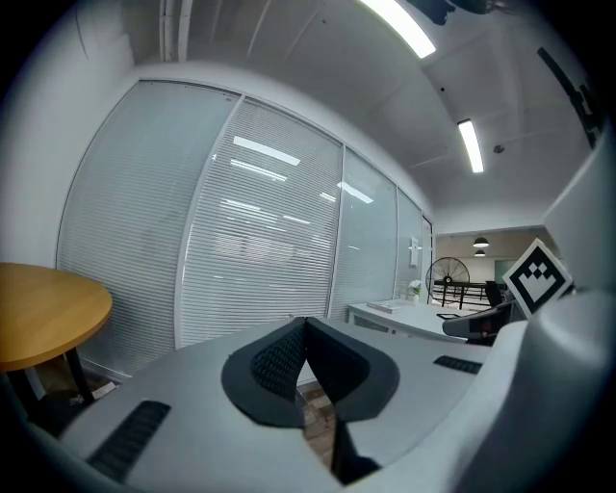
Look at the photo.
The z-distance from the camera to the surface at (305, 220) is 105.3 cm.
The z-distance from the camera to the surface at (320, 229) is 111.4 cm.
The z-distance from the camera to the surface at (350, 312) is 116.8 cm.
The z-distance from the camera to the surface at (346, 242) is 123.0 cm.
The z-distance from the camera to the surface at (232, 223) is 80.7 cm.
